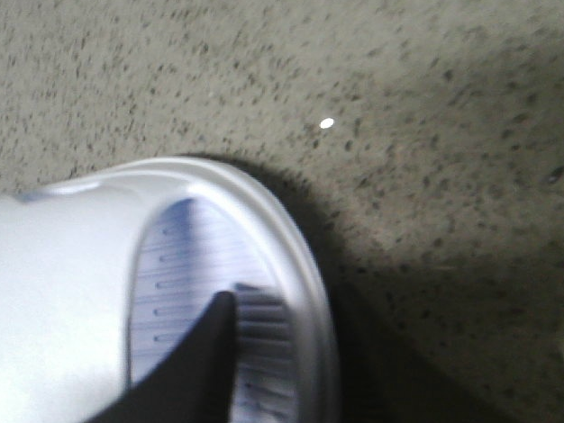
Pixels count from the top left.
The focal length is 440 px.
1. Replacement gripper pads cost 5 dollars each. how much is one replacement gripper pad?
5 dollars
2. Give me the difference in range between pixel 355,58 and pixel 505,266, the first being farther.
2.3 cm
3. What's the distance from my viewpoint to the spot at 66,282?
11.2 cm
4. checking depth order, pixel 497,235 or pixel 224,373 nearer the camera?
pixel 224,373
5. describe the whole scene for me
A white object with a curved rim and a ribbed inner area sits at the lower left on a speckled grey-brown surface. Dark, blurry shapes show at the bottom of the frame, and the rest of the surface looks mostly empty.
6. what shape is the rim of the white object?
The rim is a smooth, rounded curve.
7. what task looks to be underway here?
Possibly reaching for a white object, but it's unclear
